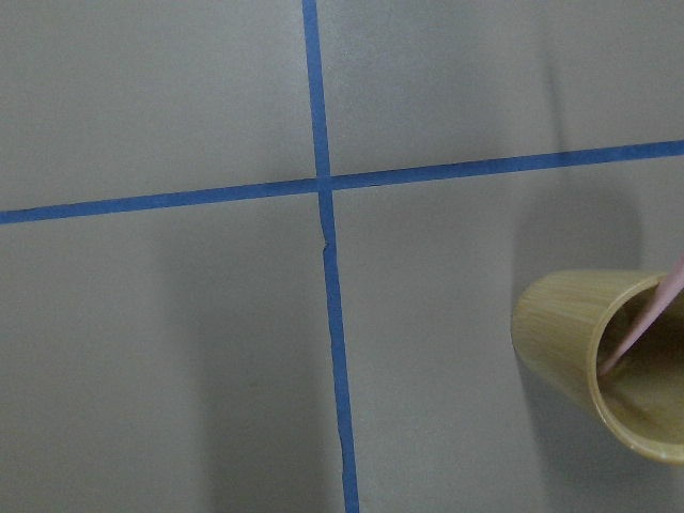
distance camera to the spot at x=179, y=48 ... 36.1 cm
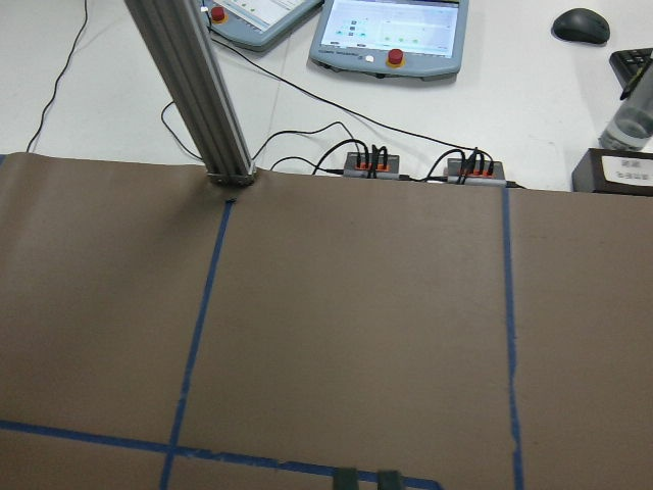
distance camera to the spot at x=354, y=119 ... 89.3 cm
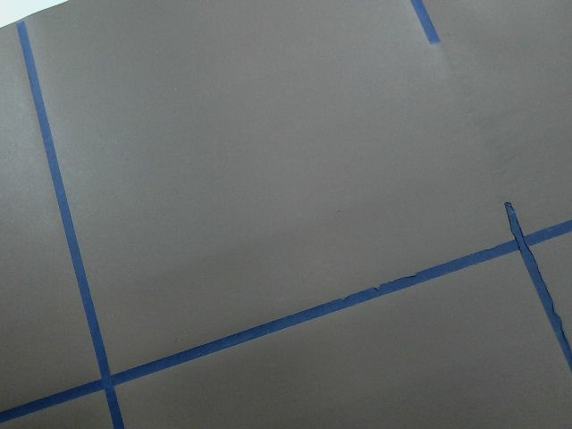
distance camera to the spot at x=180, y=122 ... 42.3 cm
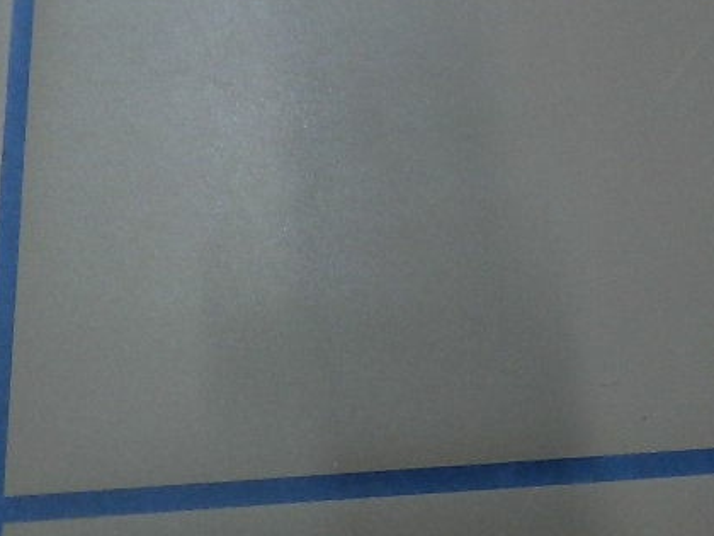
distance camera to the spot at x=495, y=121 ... 36.0 cm
